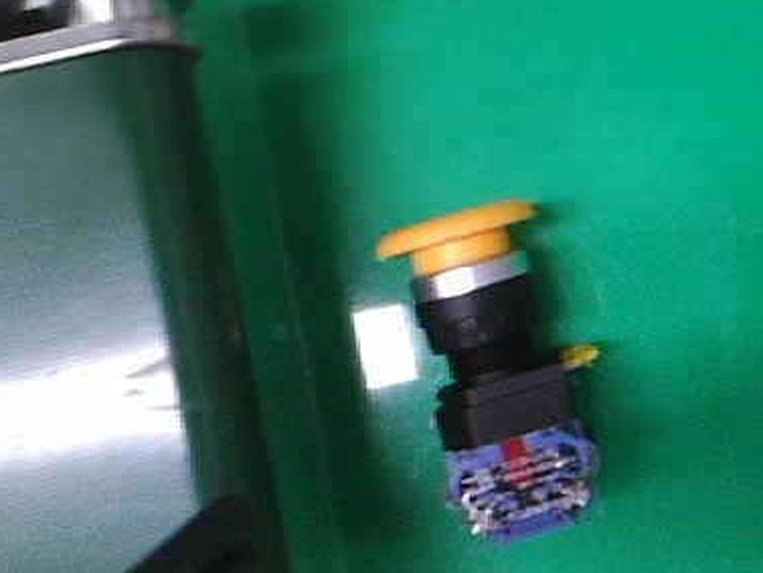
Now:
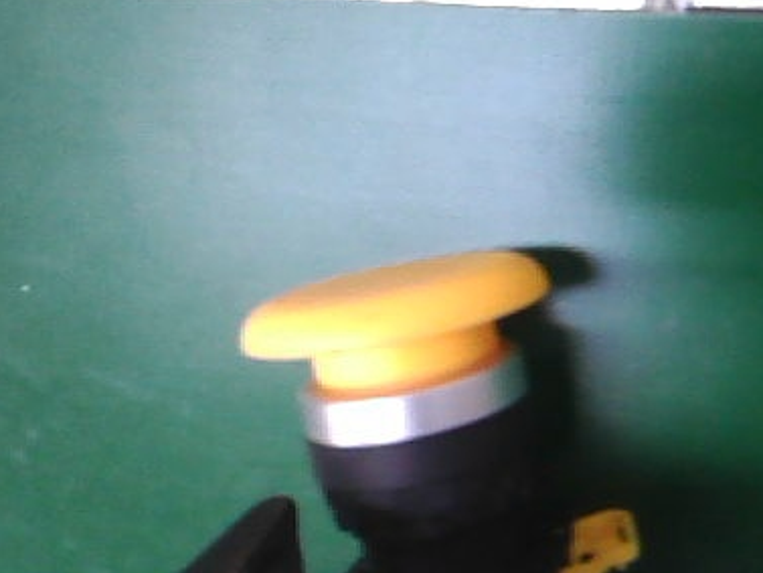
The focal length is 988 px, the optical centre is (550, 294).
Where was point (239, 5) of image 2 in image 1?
out of view
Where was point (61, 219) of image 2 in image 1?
out of view
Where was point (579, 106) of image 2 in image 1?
out of view
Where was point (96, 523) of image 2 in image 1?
out of view
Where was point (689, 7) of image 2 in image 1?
out of view
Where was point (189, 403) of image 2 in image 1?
out of view
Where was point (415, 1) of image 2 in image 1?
out of view
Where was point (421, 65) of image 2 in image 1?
out of view
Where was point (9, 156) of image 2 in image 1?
out of view
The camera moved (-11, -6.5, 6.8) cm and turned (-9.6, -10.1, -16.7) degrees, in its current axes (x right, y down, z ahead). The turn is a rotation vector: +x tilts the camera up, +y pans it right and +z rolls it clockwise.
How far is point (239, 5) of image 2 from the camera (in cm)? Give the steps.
Match in image 1: out of view, so can't triangulate
Depth ≈ 14.1 cm
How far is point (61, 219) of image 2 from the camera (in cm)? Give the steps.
Match in image 1: out of view, so can't triangulate
Depth ≈ 15.1 cm
